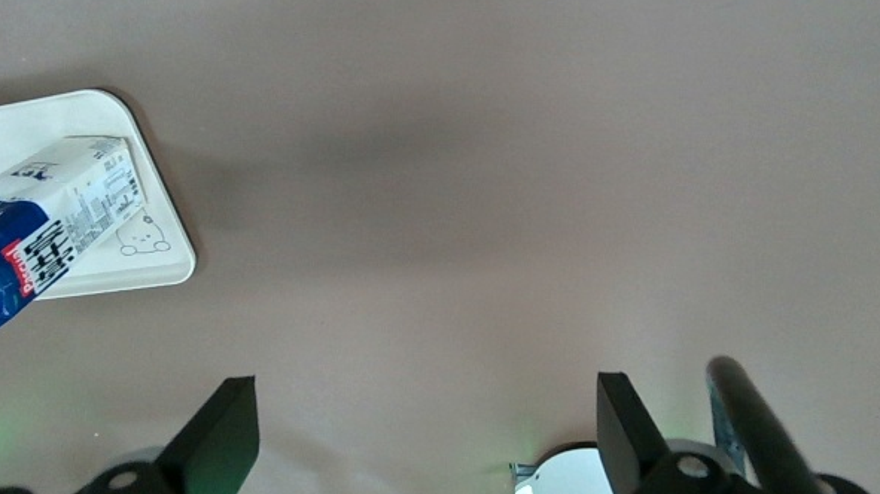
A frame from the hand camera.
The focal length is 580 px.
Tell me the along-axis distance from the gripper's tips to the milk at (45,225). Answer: 29.8 cm
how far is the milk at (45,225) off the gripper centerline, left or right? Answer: 32.4 cm to the left
